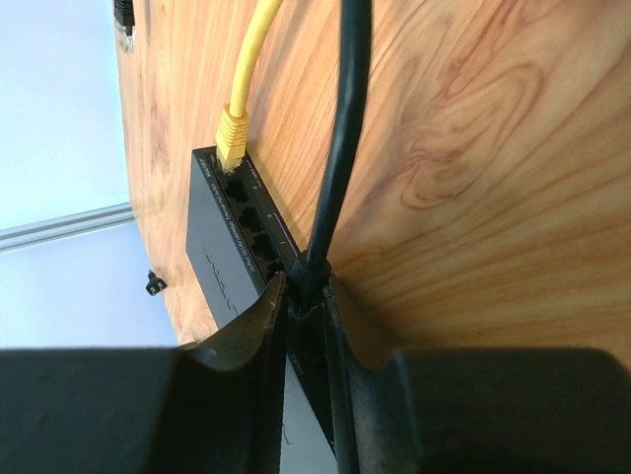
Ignoring sideways offset, the yellow plug near <232, 133> is ahead of the fingertips along the gripper's pointing direction by six centimetres.
Ignoring sideways offset, the switch near <219, 252> is ahead of the fingertips along the gripper's pointing direction by four centimetres.
The yellow plug near <232, 133> lies to the gripper's left.
Distance from the claw tips to the black plug near <308, 281> is estimated at two centimetres.
The left/right displacement of the switch near <219, 252> relative to the tool tip is four centimetres to the left.
